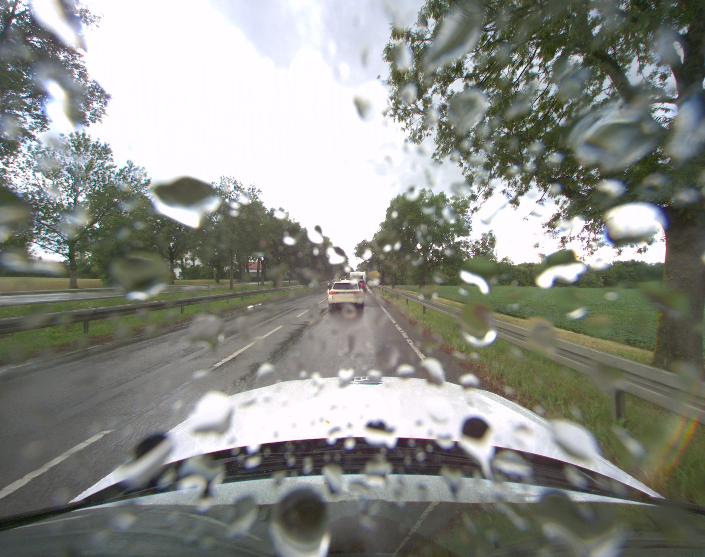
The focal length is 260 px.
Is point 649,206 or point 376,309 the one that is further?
point 376,309

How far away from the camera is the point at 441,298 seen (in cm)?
3482

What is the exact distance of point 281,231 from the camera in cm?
4262

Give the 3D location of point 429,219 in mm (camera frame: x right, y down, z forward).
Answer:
(5366, -4255, 19762)

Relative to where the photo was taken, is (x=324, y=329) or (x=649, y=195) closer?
(x=649, y=195)

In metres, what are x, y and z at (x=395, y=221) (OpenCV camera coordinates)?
(2.88, -4.16, 19.98)

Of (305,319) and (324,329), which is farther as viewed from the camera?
(305,319)

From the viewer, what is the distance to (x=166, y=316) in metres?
10.2

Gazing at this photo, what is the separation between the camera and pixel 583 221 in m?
5.14

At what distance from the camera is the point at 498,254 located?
71.6ft

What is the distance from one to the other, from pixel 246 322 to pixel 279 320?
3.71 feet

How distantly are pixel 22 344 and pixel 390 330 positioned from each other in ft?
29.1

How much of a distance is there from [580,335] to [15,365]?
18.1m

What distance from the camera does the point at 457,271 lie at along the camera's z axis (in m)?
26.2

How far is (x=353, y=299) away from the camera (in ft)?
42.2

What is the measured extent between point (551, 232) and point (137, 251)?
123 feet

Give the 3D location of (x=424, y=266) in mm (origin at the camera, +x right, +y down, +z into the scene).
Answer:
(5338, -812, 20813)

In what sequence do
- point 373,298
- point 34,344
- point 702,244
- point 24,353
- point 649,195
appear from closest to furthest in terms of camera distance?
point 649,195
point 702,244
point 24,353
point 34,344
point 373,298

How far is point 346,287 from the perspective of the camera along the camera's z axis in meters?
13.0

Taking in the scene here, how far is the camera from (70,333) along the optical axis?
274 inches

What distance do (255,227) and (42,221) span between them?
16.3 m

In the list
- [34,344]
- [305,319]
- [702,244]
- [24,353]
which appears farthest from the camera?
[305,319]

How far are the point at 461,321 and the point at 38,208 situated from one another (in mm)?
32803
